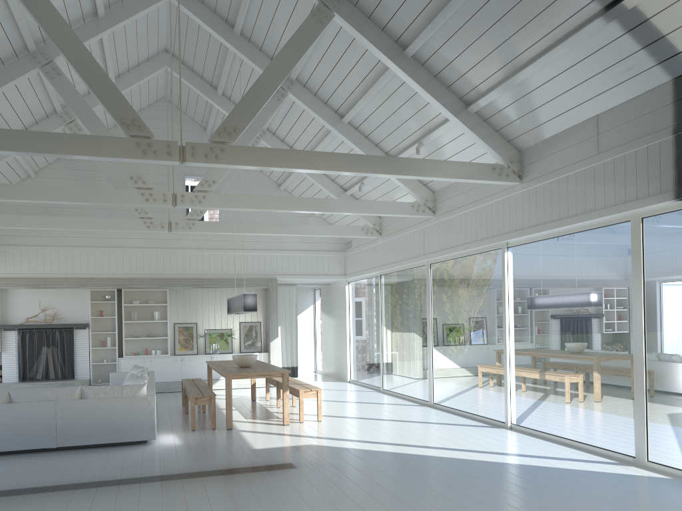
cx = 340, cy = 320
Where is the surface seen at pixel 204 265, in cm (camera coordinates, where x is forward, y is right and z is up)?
(1280, -297, 118)

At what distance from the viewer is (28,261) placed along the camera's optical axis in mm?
11746

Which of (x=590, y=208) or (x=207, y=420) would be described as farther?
(x=207, y=420)

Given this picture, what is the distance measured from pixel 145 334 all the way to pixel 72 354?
1.67 meters

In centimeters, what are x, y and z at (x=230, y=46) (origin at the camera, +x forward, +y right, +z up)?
(845, -159, 394)

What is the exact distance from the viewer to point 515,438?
22.9ft

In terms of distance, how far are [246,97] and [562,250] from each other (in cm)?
383

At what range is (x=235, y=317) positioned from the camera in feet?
43.7

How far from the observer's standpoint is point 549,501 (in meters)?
4.56

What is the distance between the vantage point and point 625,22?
487cm

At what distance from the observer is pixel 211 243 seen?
1283 centimetres

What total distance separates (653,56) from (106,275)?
10472mm

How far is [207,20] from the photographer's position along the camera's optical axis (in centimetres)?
832

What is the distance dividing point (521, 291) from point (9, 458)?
20.5 ft

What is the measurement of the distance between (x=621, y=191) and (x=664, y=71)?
1.09 metres

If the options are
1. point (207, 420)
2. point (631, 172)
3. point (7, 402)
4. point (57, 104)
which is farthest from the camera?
point (57, 104)

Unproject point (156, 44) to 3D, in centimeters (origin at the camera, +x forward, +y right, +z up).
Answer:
(1000, -315, 469)

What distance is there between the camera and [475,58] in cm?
622

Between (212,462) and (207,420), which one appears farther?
(207,420)

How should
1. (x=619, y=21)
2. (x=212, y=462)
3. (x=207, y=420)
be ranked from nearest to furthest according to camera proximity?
1. (x=619, y=21)
2. (x=212, y=462)
3. (x=207, y=420)

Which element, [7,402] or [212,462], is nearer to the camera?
[212,462]

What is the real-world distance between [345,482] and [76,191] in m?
5.39

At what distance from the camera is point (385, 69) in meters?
7.28
